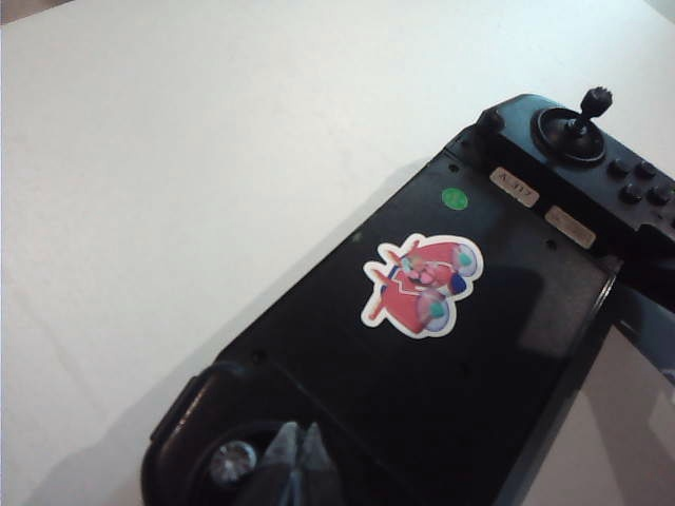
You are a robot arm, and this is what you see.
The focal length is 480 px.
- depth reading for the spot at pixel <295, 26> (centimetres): 23
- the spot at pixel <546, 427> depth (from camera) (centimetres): 17
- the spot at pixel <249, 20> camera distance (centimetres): 22
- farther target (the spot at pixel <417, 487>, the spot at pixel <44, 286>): spot at pixel <44, 286>
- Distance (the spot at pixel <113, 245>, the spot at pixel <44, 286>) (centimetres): 2
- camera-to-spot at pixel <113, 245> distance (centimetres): 16
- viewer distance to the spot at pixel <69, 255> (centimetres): 15
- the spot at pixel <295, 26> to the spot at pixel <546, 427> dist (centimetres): 21
